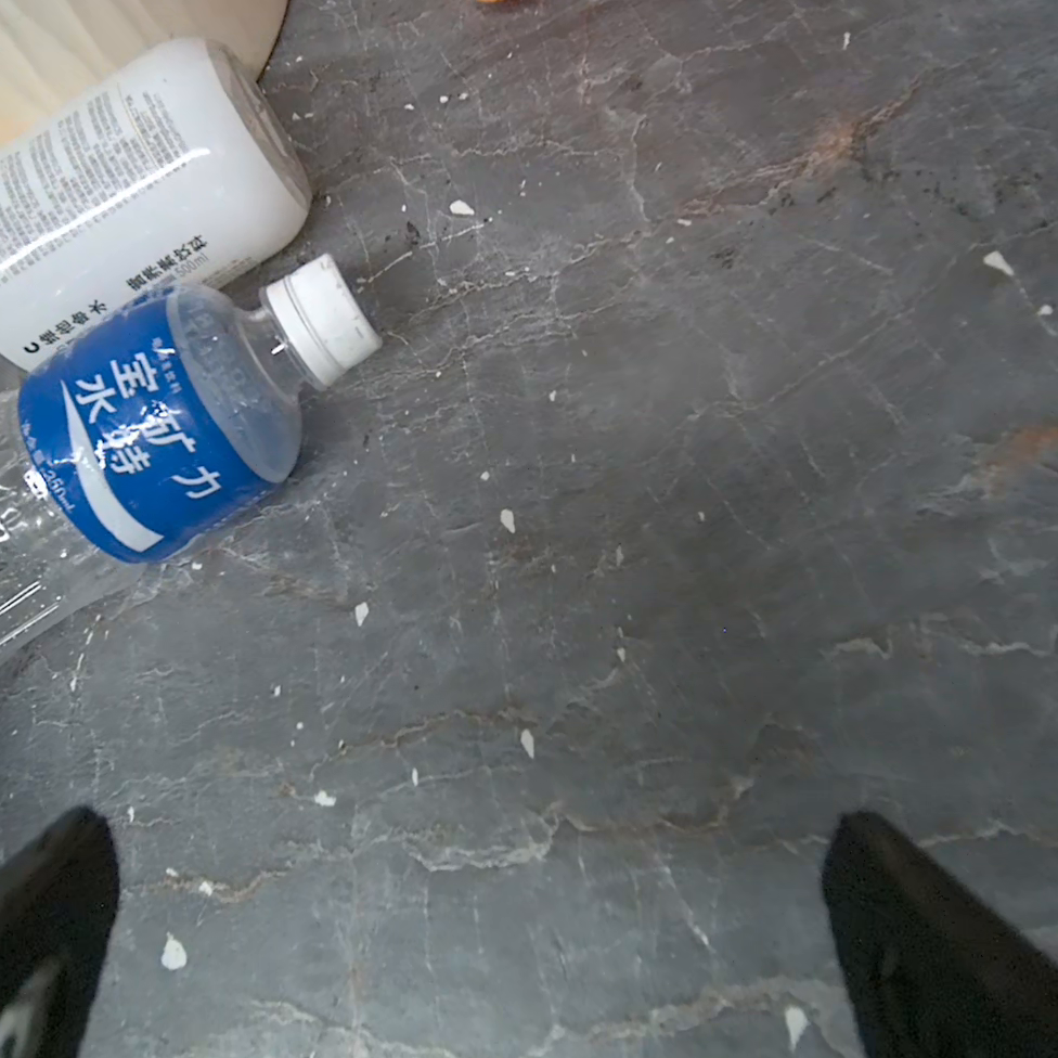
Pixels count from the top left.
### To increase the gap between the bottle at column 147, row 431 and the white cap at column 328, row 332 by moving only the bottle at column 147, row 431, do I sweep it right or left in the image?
left

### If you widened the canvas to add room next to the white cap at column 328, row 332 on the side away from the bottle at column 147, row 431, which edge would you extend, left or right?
right

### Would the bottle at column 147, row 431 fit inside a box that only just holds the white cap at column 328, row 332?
no

